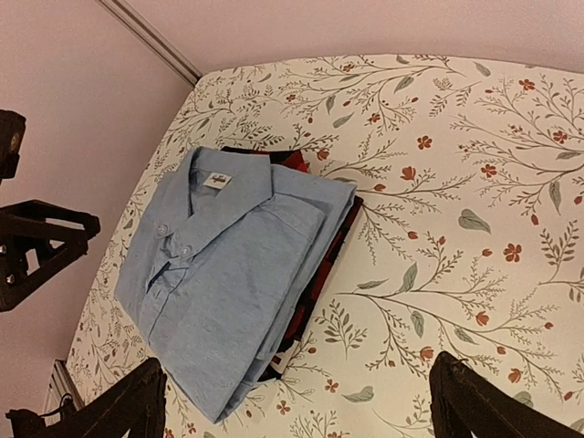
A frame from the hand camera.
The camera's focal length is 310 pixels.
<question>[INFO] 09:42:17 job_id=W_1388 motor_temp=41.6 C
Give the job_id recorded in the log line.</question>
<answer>W_1388</answer>
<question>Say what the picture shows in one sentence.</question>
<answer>The picture shows a folded light blue shirt resting on a red and black item on a floral-patterned surface, with dark gripper parts at the edges.</answer>
<question>What depth does the camera see the surface at 337,234 at? Answer in a sentence.</question>
<answer>Looking through the camera, the surface at 337,234 is about 28.9 cm away.</answer>
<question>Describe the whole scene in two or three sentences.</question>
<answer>A folded light blue collared shirt lies on top of a red and black item on a surface with a floral pattern of branches, leaves and reddish flowers. Plain pale surfaces border the patterned area at the left and top. Dark gripper parts show at the left edge and along the bottom of the view.</answer>
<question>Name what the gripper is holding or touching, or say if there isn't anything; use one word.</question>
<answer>Nothing</answer>
<question>What's the distance to the point at 321,269 from the camera position? Answer in a sentence.</question>
<answer>The photo places the point at 321,269 at a depth of 28.5 cm.</answer>
